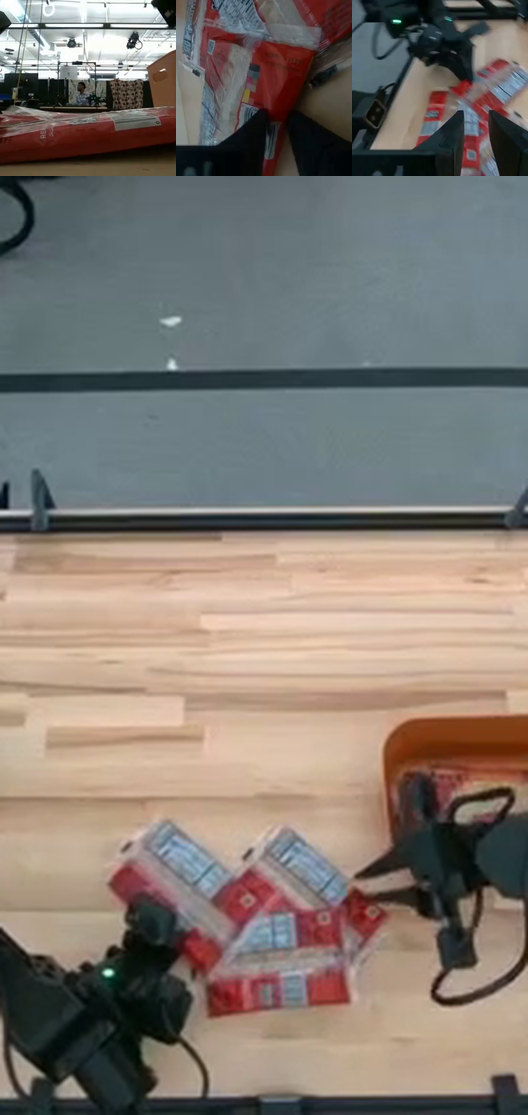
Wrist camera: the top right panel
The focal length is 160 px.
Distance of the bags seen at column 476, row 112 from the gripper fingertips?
19.3 centimeters
